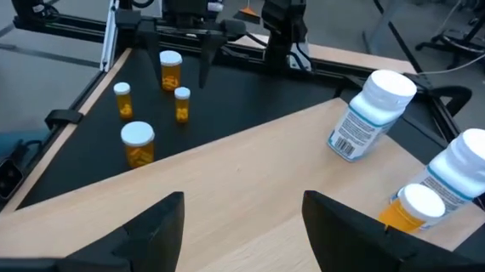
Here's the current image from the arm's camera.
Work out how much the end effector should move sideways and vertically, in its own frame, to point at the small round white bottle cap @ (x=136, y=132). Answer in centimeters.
12.6 centimeters to the left / 5.4 centimeters down
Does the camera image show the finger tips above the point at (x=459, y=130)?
no
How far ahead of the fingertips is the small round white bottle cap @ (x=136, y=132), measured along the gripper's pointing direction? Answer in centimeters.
28.3 centimeters
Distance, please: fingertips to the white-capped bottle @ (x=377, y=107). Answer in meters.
0.198 meters
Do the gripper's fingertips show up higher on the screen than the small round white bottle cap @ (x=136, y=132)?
no
